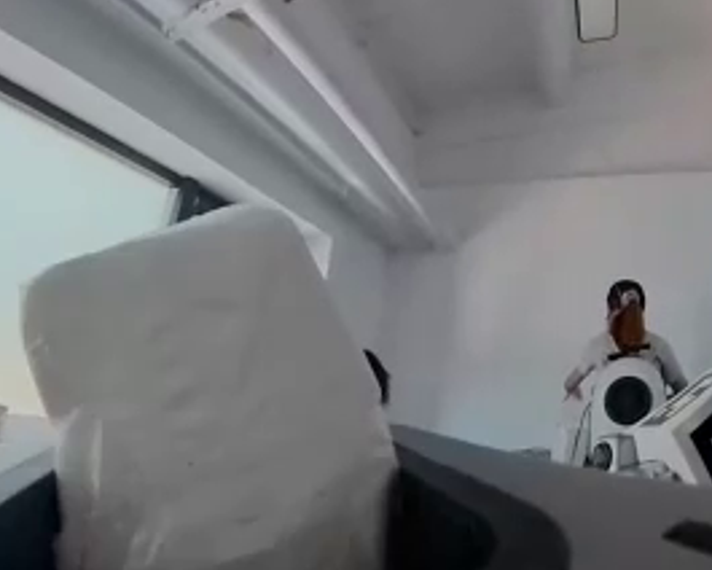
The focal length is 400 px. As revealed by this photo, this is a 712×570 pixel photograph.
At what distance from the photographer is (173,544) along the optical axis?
2.48 inches

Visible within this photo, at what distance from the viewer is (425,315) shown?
2.97m

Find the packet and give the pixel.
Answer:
[210,471]

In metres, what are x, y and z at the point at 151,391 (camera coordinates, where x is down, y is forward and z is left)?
(0.020, 0.066, 0.035)

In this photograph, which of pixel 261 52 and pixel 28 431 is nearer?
pixel 28 431

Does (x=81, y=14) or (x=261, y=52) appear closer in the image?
(x=81, y=14)

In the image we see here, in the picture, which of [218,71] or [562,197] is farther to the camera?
[562,197]

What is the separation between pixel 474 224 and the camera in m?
2.99

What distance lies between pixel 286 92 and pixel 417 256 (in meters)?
1.95

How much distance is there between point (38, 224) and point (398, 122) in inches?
105.82

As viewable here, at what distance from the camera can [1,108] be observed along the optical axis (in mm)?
916

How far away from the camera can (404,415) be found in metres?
2.84

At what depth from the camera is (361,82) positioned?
250.1 centimetres

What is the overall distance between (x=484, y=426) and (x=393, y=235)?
1375 mm

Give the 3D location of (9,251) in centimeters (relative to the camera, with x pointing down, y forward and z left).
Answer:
(-8.4, 100.5, 111.9)

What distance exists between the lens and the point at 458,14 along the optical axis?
2.38 metres

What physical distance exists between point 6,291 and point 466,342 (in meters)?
2.61

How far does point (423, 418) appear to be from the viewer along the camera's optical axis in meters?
2.79
